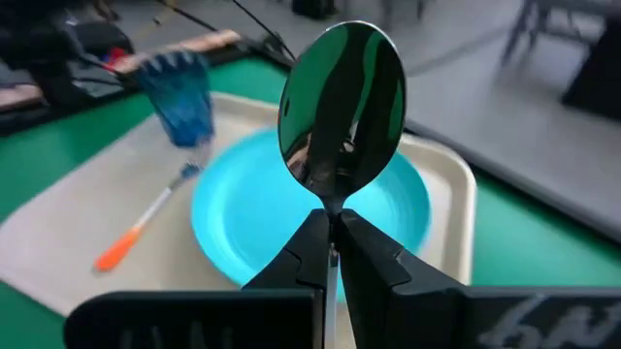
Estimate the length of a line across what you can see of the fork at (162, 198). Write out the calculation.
Actual span: about 21.9 cm
Edges: (102, 270), (211, 142)
Span in pixels = sqrt((211 - 102)^2 + (270 - 142)^2) = 168 px
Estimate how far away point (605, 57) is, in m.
1.906
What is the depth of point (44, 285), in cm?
30.7
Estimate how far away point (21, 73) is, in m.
0.478
